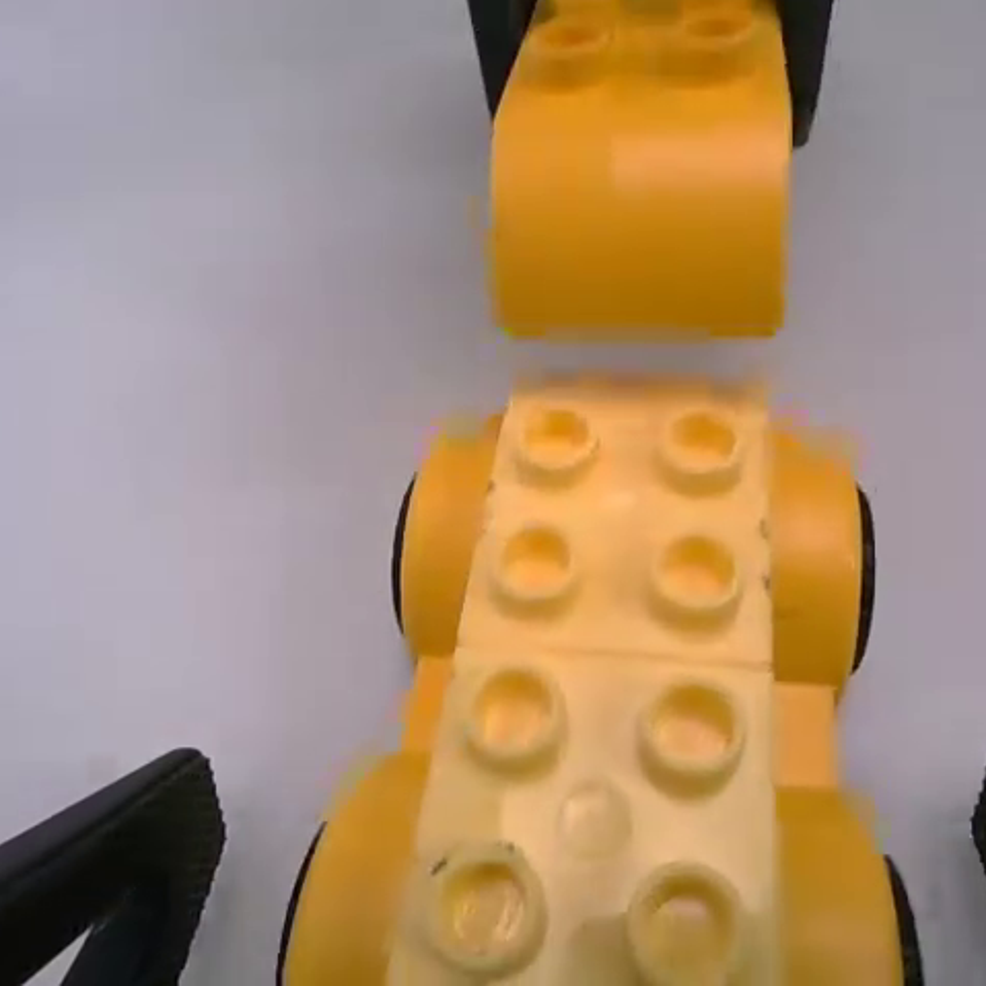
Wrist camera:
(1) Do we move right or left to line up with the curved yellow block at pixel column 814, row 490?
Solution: right
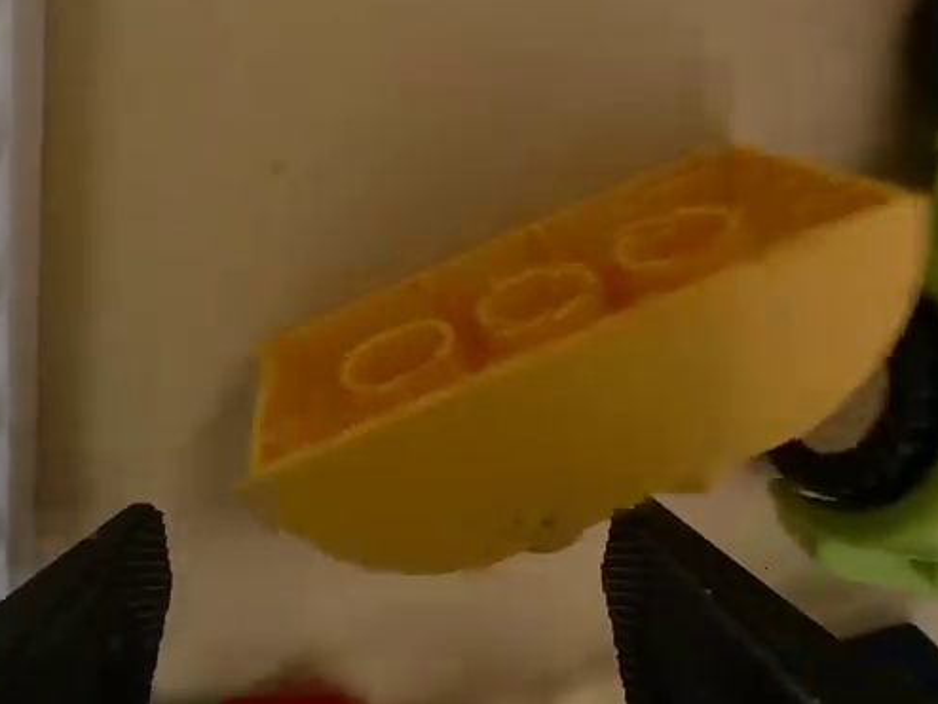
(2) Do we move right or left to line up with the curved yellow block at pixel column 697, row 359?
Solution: right
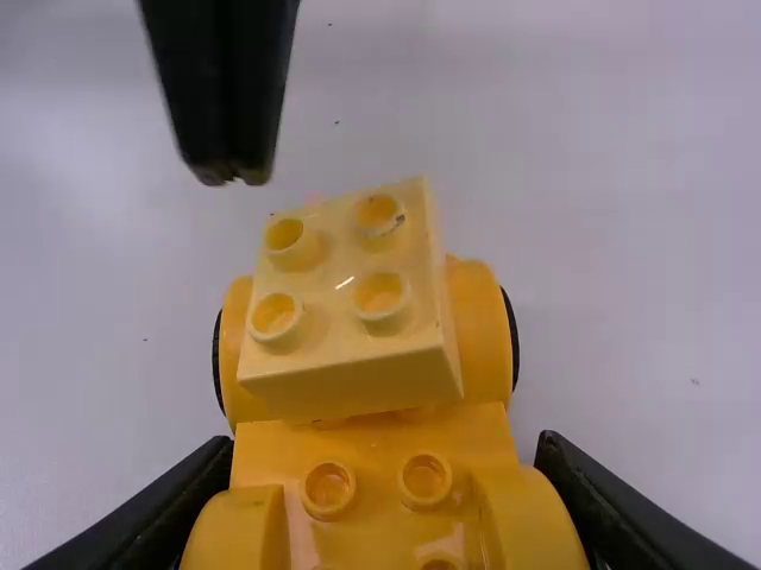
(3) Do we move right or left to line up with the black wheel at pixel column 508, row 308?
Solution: right
